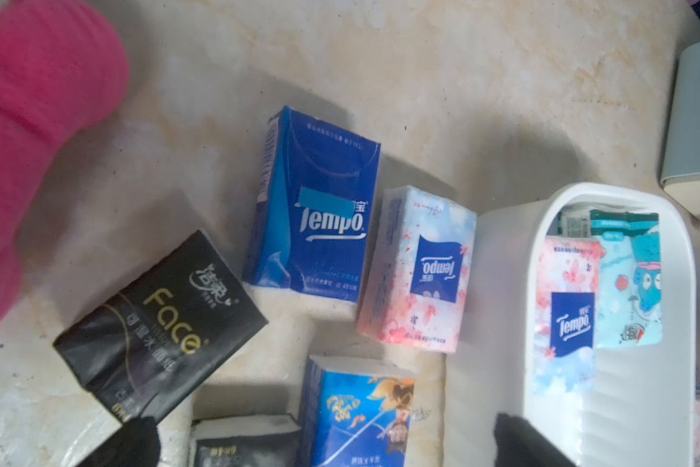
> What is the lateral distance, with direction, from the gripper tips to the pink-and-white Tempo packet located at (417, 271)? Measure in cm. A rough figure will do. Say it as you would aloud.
Right four centimetres.
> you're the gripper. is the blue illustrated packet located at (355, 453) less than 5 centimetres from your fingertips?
No.
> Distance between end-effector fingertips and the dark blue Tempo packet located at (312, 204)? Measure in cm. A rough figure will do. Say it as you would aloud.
Nine centimetres.
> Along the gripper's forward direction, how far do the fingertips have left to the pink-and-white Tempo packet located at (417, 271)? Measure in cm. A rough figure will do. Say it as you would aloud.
Nine centimetres.
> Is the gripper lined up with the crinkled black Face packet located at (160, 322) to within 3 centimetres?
No.
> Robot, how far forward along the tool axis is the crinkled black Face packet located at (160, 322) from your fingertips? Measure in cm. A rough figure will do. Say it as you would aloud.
Four centimetres.
